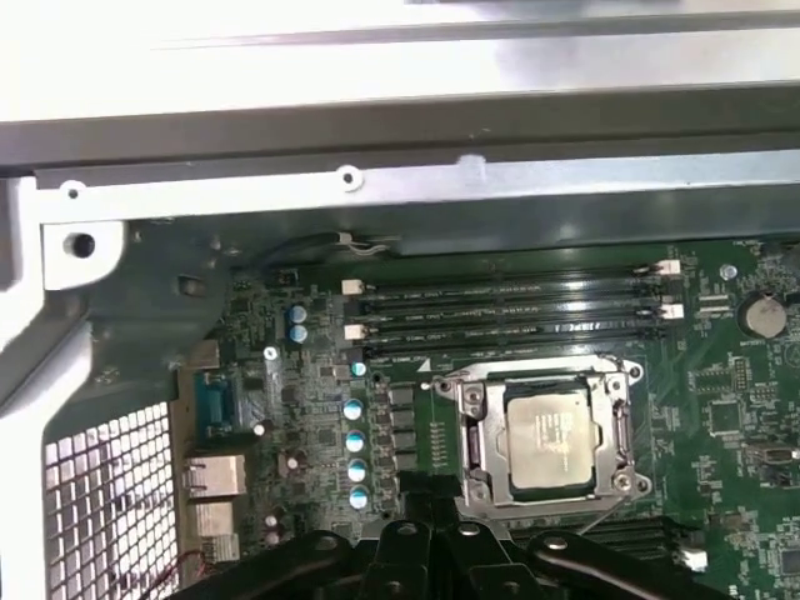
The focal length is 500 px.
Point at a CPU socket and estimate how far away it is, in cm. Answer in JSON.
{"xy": [545, 421], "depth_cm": 23.5}
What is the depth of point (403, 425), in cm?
23.8
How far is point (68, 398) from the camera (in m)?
0.103
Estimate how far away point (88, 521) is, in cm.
14.3
